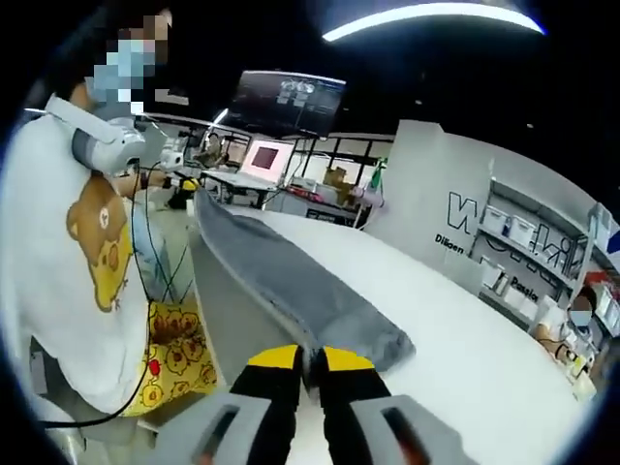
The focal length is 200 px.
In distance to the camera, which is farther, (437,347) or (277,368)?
(437,347)

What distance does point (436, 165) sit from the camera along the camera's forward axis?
2379 mm

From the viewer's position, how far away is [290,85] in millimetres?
783

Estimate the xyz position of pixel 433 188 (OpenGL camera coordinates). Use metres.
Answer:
(1.748, 0.889, -2.448)

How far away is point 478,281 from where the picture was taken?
1.239 m

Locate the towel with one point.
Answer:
(291,286)

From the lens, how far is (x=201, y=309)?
253mm

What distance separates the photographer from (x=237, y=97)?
0.845 m

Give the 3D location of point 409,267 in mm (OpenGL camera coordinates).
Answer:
(475, -85, -908)

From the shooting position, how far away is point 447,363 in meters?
0.281

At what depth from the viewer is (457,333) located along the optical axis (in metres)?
0.402

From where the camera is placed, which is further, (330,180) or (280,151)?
(330,180)

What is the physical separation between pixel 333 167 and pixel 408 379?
16.342ft

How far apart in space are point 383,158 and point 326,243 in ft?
11.850

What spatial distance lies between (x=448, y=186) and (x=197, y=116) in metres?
6.996

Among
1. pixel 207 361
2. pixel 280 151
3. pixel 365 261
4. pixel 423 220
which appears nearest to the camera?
pixel 207 361

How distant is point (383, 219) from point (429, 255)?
3.069ft

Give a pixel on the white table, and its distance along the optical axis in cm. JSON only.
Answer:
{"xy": [454, 329], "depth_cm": 42.2}

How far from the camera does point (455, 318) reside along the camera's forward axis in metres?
0.494
